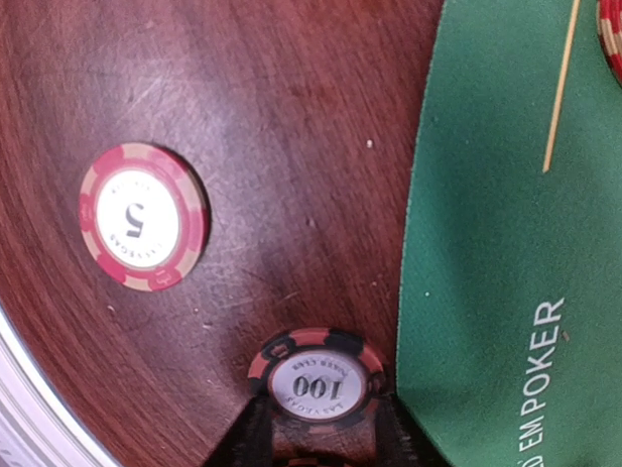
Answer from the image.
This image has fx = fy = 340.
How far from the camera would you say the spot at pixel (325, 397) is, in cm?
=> Around 9.1 centimeters.
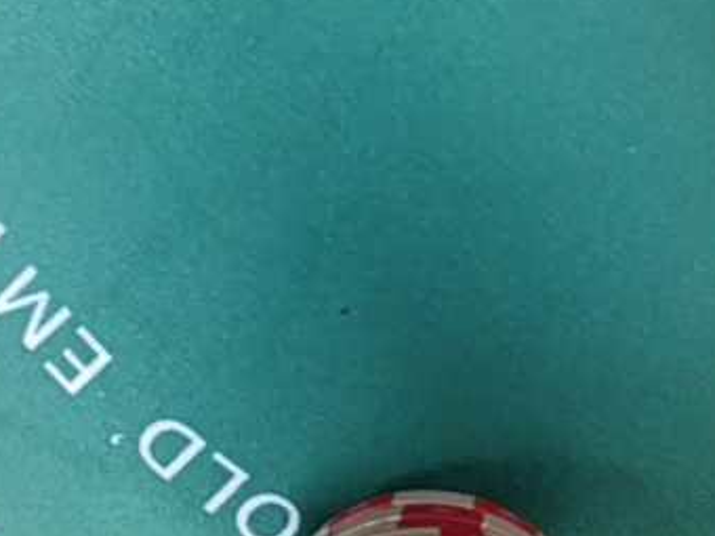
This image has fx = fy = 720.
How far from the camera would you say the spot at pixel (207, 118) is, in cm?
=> Around 8.7 centimeters.
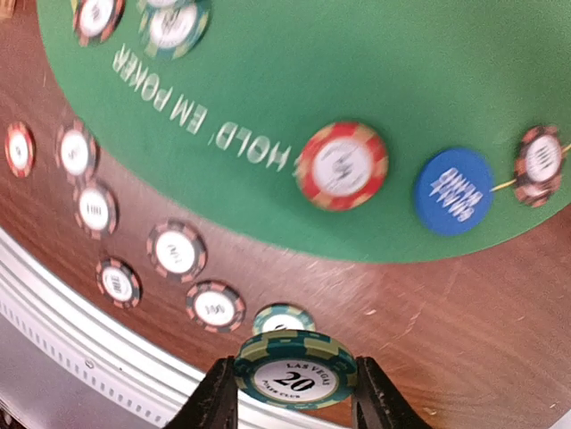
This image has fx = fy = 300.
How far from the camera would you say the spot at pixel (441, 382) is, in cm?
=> Around 20.1 centimeters.
